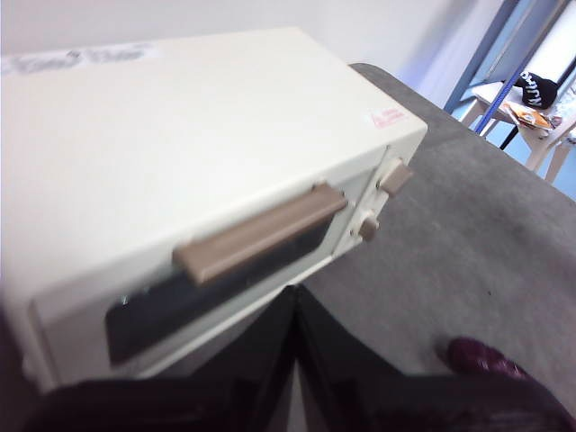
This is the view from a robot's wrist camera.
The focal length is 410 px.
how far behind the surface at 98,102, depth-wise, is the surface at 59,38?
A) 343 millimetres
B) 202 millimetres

B

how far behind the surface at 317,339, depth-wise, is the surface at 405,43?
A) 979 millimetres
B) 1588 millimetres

A

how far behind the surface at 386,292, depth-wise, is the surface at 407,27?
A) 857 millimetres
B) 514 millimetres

B

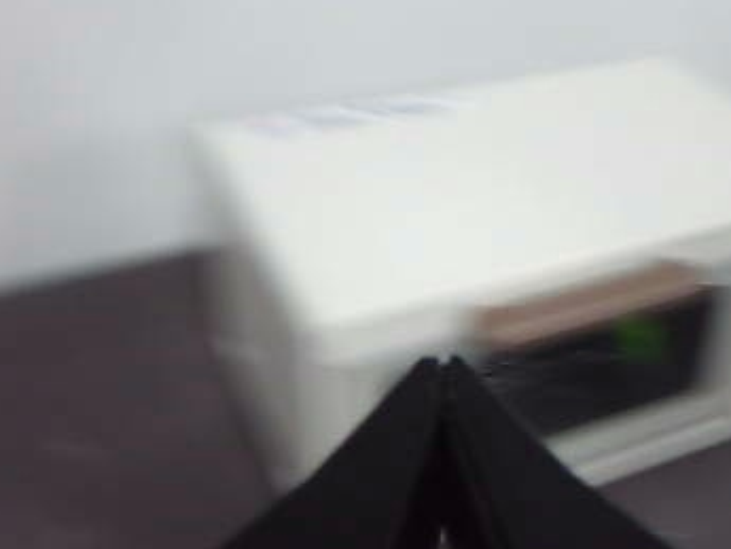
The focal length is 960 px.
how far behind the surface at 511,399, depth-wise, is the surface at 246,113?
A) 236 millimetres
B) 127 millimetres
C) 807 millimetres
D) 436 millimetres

A

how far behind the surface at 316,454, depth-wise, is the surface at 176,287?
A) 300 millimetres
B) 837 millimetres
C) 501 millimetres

A

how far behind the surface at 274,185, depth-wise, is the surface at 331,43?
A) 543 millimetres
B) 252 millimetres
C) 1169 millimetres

B

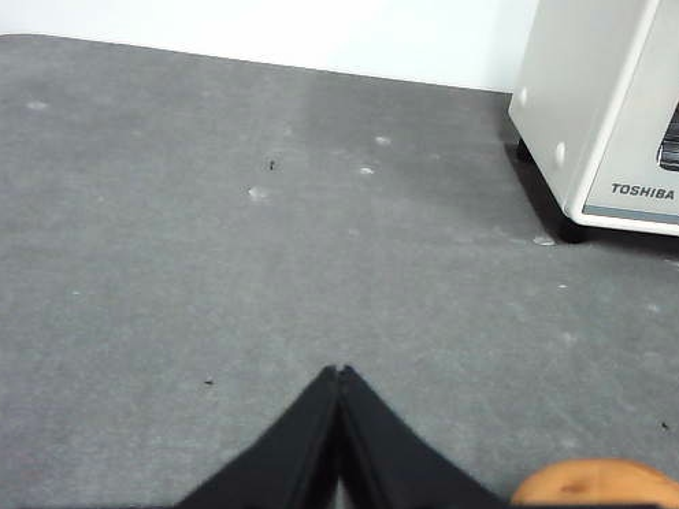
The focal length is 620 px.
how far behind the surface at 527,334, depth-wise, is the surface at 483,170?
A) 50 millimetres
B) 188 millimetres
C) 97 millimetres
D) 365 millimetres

B

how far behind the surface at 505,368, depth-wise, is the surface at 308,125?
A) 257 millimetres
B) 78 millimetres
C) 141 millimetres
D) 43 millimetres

A

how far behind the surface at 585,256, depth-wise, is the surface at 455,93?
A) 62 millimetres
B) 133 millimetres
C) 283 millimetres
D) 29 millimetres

C

